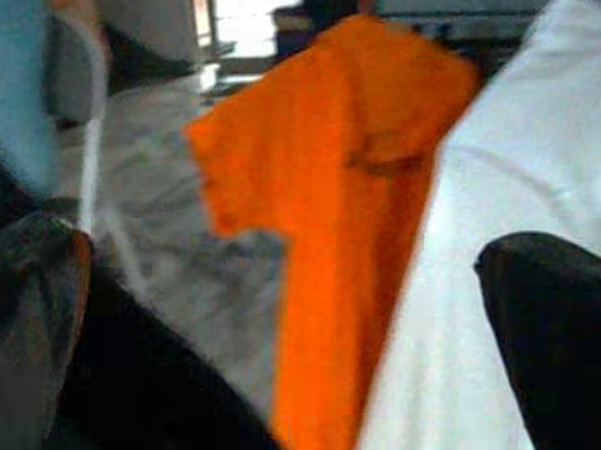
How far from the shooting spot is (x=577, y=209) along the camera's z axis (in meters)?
0.731

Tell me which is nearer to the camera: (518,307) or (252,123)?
(518,307)

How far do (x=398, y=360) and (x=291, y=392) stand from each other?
152mm

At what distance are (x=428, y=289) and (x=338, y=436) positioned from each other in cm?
24.9

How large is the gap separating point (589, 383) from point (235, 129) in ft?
1.809

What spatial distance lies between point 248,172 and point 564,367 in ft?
1.833

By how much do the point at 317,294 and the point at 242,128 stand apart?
221 millimetres

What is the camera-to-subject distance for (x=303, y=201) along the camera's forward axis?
0.671 meters

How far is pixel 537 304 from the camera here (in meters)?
0.090

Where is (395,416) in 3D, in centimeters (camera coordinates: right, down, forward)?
(11.0, 22.4, 73.1)

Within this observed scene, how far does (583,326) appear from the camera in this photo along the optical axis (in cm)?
7.9

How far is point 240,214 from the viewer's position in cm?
64.7

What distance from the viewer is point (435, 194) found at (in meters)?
0.613

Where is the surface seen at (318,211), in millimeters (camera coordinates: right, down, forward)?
(19, -15, 678)

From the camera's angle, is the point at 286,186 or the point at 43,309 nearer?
the point at 43,309

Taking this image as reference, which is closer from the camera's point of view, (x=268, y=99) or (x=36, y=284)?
(x=36, y=284)

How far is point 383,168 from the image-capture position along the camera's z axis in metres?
0.724

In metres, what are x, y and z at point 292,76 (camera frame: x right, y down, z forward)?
(-0.009, -0.151, 0.626)

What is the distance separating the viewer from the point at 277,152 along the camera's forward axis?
0.639 meters

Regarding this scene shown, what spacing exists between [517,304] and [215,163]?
0.533 m

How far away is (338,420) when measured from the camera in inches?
30.49
